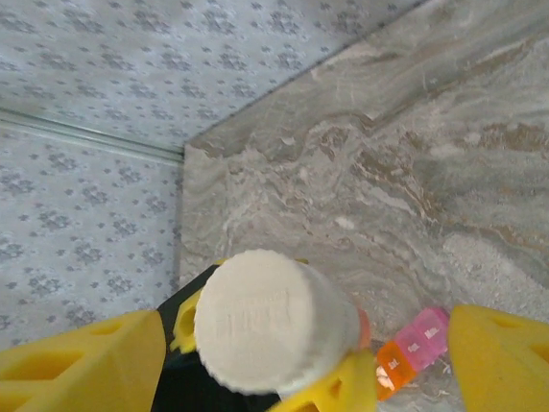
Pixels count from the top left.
depth reading for the ribbed white cap at (275, 327) - 10.9 cm
side shift to align with the ribbed white cap at (275, 327) - 0.9 cm to the left
